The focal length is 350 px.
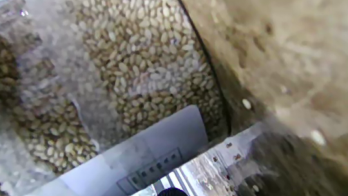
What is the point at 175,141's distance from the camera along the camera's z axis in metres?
0.092

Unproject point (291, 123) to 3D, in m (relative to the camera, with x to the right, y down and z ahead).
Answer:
(0.021, 0.005, 0.066)

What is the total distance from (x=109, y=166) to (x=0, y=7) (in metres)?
0.048

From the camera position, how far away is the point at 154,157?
93mm

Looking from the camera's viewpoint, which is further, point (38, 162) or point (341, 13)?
point (38, 162)

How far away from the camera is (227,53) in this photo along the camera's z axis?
77 millimetres

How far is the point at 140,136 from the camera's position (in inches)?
3.44

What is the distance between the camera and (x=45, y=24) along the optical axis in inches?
3.29

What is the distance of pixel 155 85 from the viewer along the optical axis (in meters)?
0.085

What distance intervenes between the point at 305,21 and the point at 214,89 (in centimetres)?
4.4

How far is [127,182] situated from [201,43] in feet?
0.134

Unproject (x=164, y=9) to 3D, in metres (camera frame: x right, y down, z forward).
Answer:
(-0.002, -0.022, 0.085)

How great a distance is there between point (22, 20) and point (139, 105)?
0.035m

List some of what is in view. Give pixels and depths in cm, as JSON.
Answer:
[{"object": "white label", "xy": [120, 166], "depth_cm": 9.0}]

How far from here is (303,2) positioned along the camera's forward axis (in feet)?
0.149

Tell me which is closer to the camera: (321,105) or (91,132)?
(321,105)

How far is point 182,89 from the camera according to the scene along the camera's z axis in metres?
0.086

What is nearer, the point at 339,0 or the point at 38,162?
the point at 339,0
